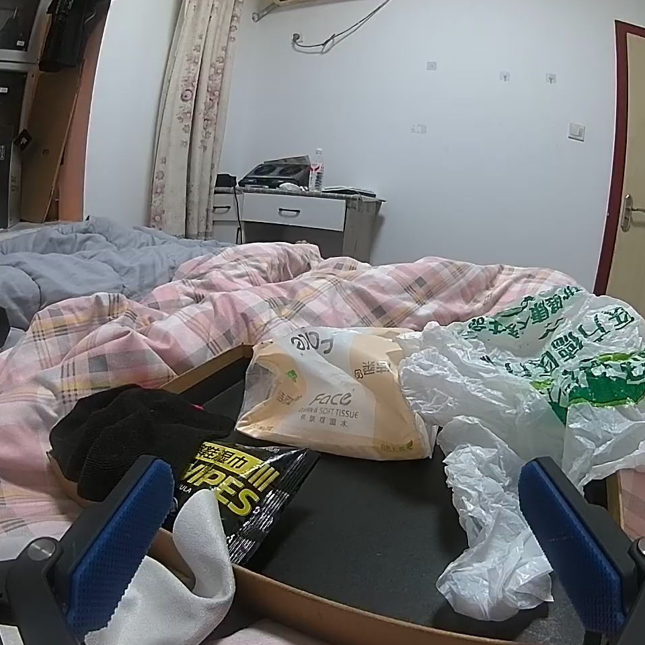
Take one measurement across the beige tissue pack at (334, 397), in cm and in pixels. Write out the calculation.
Real span ≈ 8.0 cm
Opposite edges: (334, 453), (335, 329)
Span in the image = √((335 − 334)² + (453 − 329)²) = 124 px
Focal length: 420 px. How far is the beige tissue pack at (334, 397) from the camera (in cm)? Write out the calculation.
Depth = focal length × real span ÷ span in the image = 420 × 8.0 ÷ 124 = 27.1 cm
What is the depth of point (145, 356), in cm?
31.3
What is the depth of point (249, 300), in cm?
44.9
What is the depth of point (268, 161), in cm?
227.8
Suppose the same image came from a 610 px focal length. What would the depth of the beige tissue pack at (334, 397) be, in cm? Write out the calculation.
Depth = focal length × real span ÷ span in the image = 610 × 8.0 ÷ 124 = 39.4 cm
